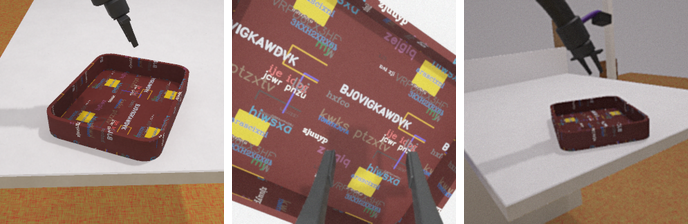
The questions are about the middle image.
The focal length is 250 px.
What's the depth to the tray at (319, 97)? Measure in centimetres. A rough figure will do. 24 cm.
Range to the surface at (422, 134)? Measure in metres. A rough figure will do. About 0.26 m from the camera.
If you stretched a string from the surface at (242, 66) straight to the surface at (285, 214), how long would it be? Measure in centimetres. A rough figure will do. ~14 cm
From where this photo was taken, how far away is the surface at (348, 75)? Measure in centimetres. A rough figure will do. It's about 24 cm away.
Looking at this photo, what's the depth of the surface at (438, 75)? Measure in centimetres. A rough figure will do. About 25 cm from the camera.
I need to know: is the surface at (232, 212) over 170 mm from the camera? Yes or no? yes
